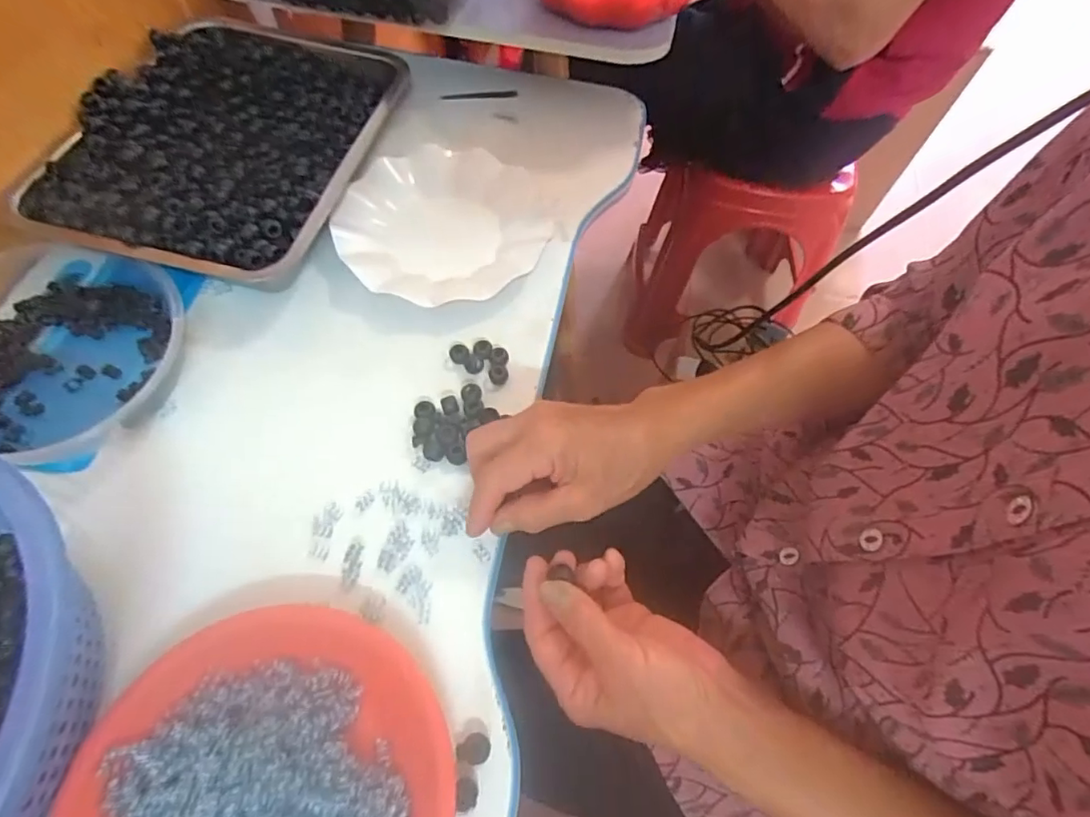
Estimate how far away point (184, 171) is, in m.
0.488
